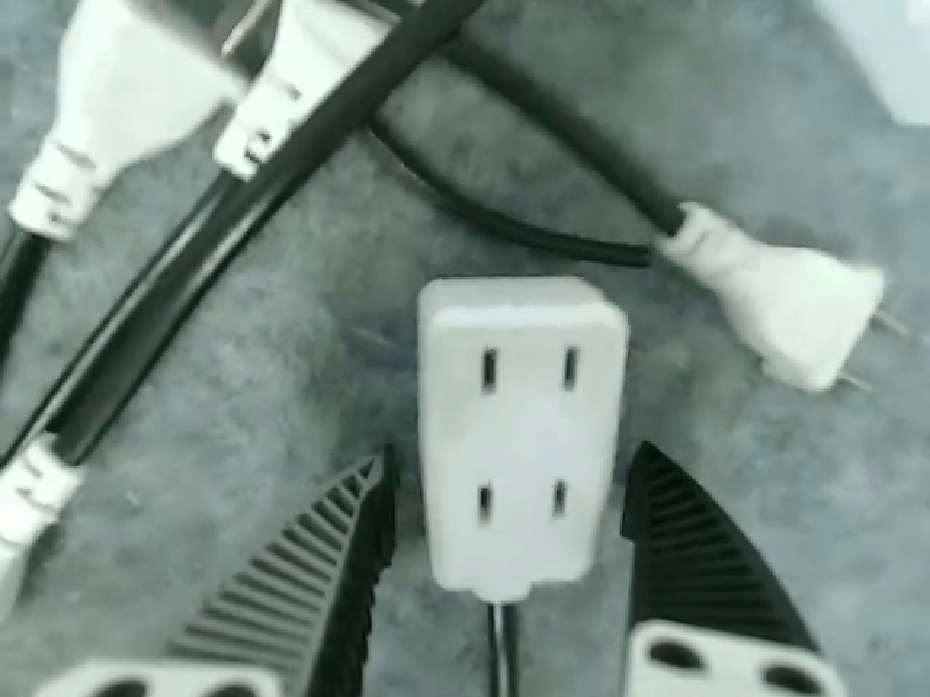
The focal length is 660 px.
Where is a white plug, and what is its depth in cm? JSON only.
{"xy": [520, 355], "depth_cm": 8.6}
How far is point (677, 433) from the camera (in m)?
0.108
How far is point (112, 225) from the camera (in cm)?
9.1
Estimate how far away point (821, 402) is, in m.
0.108
